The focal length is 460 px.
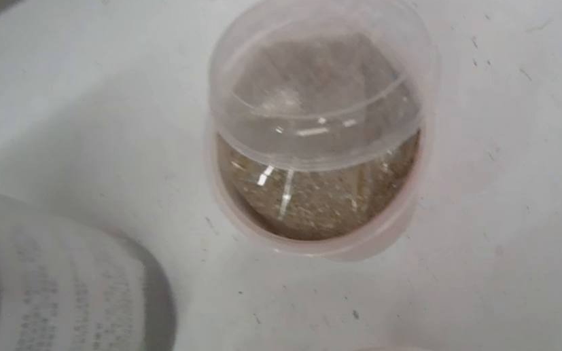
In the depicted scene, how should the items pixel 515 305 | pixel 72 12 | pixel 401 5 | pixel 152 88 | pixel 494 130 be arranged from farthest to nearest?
pixel 72 12 → pixel 152 88 → pixel 401 5 → pixel 494 130 → pixel 515 305

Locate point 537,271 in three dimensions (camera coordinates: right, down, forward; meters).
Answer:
(0.104, 0.036, 0.166)

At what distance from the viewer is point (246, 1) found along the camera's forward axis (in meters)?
0.251

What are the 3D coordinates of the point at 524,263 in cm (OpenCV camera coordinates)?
(10.0, 3.3, 16.9)

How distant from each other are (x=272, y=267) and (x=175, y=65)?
0.366 ft

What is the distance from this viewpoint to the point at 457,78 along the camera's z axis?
0.204 metres

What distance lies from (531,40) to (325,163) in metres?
0.131

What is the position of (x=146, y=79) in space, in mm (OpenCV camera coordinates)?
(-64, -43, 253)

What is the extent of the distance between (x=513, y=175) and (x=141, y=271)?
163 millimetres

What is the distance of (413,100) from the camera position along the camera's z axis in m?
0.139

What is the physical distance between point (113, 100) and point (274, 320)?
5.36 inches

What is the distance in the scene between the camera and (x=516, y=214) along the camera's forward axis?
17.6cm

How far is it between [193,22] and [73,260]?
0.452ft

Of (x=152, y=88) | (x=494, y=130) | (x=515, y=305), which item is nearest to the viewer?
(x=515, y=305)

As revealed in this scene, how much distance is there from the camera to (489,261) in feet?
0.569

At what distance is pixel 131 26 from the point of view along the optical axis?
0.266 metres

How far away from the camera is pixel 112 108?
0.830ft

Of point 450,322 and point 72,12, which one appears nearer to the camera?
point 450,322

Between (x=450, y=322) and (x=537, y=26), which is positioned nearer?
(x=450, y=322)

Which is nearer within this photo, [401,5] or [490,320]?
[490,320]

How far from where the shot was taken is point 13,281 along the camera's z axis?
0.450ft

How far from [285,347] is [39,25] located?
0.698 ft

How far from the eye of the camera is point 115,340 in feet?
0.566
